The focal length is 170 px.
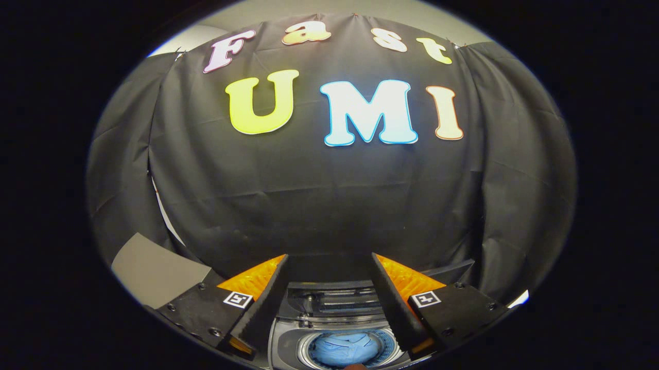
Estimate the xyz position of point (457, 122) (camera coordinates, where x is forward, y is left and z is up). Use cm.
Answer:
(53.0, -55.9, 33.8)

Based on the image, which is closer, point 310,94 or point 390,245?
point 310,94

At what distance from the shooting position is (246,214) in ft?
2.146

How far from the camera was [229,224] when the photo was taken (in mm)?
643

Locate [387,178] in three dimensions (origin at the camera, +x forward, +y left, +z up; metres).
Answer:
(0.620, -0.206, 0.040)

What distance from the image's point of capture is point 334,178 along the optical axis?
2.063 ft

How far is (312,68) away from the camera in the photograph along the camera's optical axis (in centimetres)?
49.6

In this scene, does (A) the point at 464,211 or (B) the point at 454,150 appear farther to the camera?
(A) the point at 464,211

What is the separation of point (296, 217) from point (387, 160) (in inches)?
17.68

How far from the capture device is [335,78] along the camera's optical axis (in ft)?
1.679

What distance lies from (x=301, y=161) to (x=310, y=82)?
1.222ft

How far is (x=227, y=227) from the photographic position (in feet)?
2.107

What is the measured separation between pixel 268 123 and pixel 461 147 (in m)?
0.846

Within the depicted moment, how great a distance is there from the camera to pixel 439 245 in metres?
0.751

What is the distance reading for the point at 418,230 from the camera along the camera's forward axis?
69.8 centimetres

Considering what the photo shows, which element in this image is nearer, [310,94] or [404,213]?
[310,94]

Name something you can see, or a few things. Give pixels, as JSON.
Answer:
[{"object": "washing machine", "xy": [329, 328]}, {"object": "clothes", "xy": [346, 348]}]

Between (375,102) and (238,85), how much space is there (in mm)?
588
